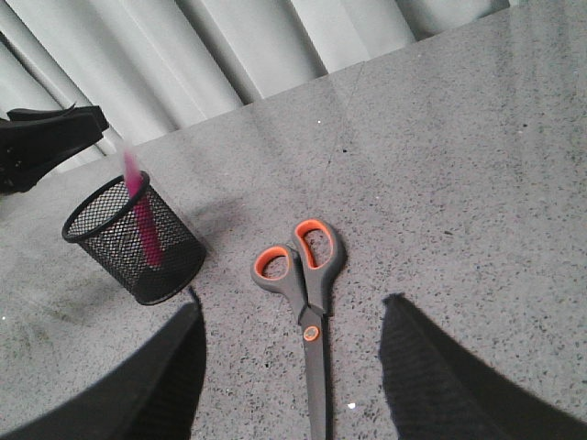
Euclidean distance the surface at (319, 109) to the surface at (362, 132) = 4.6 inches.
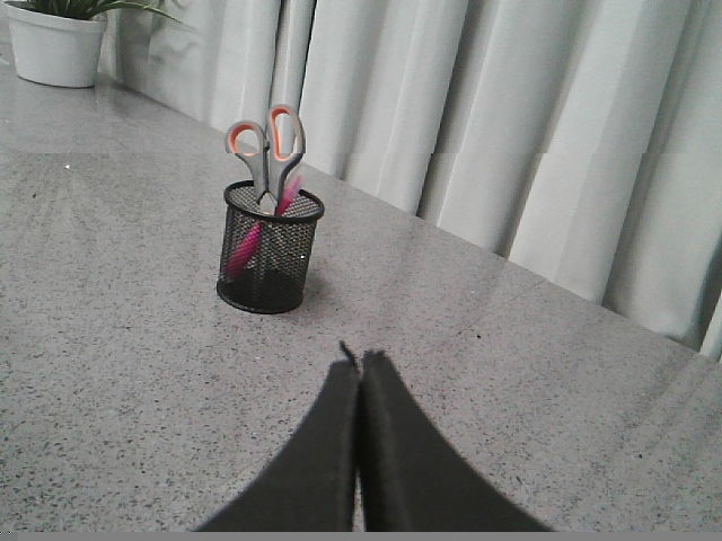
Euclidean distance the surface at (208, 50) to the surface at (44, 224) = 23.5 inches.
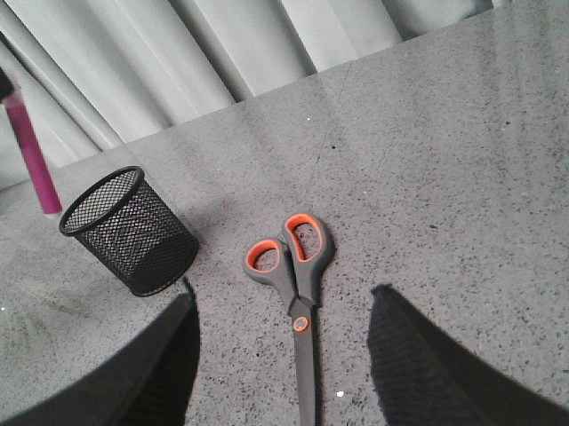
Euclidean distance the surface at (258, 139) to the surface at (448, 393) = 20.9 inches.
